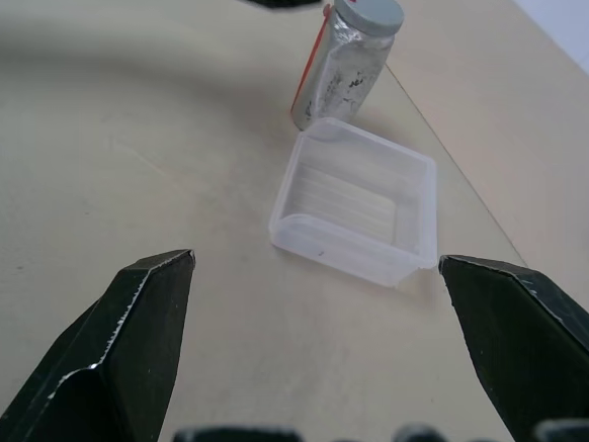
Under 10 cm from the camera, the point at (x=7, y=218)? No
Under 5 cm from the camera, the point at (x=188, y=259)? No
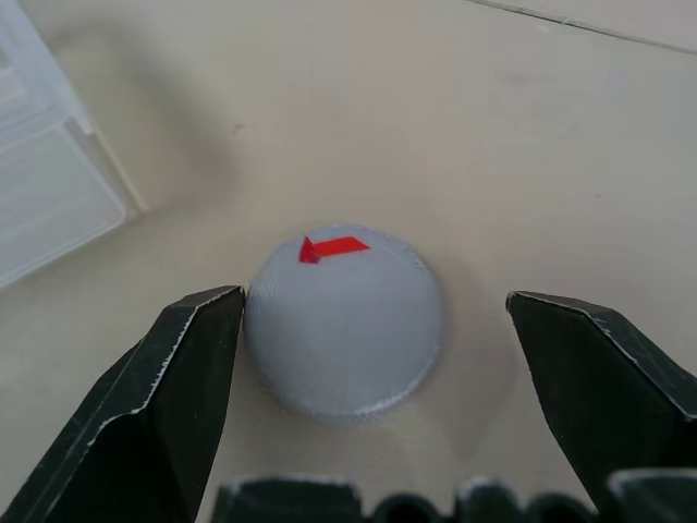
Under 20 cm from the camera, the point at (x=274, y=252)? Yes
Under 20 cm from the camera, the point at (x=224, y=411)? Yes
